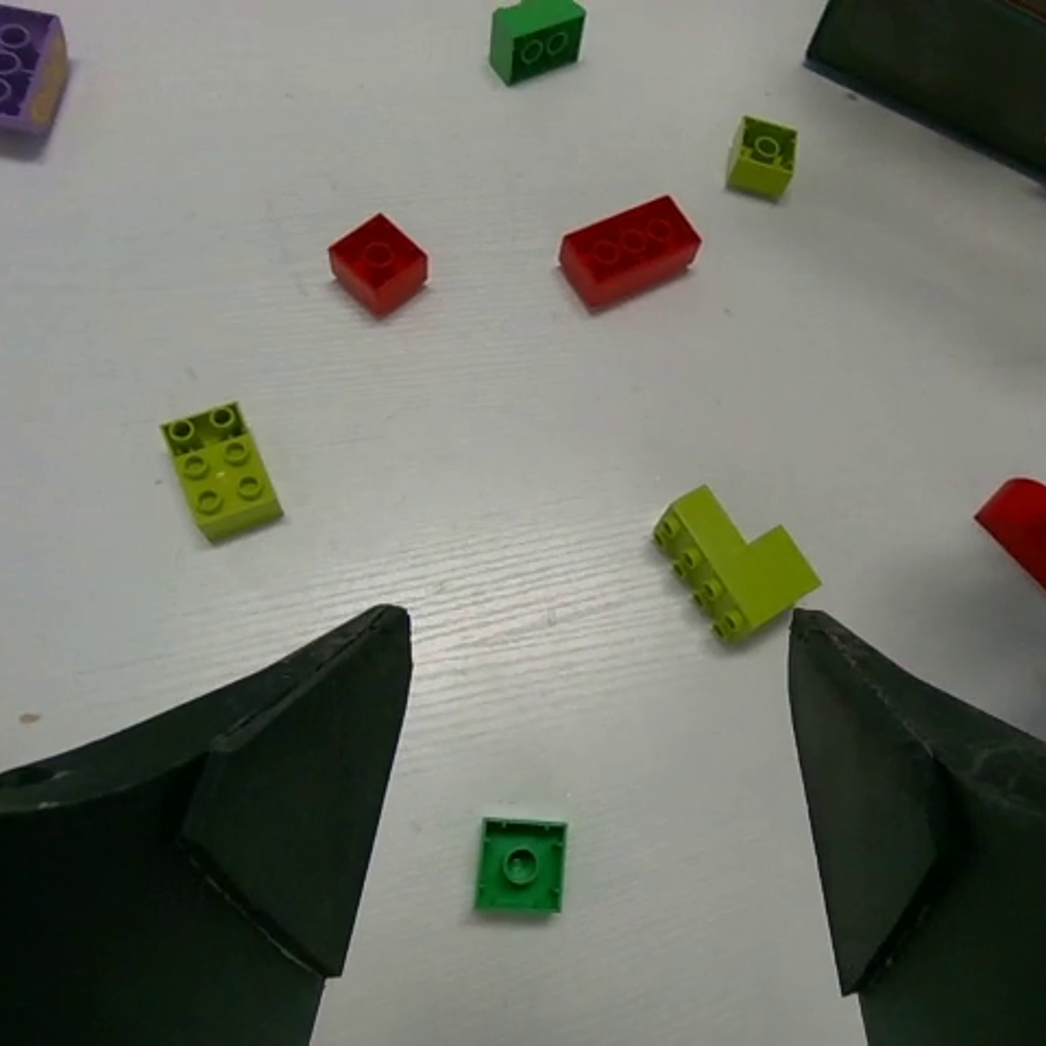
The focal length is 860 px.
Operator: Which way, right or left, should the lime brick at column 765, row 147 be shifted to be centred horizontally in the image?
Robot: left
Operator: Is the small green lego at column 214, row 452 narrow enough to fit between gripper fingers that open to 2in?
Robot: yep
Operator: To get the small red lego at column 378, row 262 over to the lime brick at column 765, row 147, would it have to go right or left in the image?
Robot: right
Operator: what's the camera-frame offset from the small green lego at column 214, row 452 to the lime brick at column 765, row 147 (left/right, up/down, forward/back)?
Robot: 9.5in to the right, 7.0in up, 4.8in forward
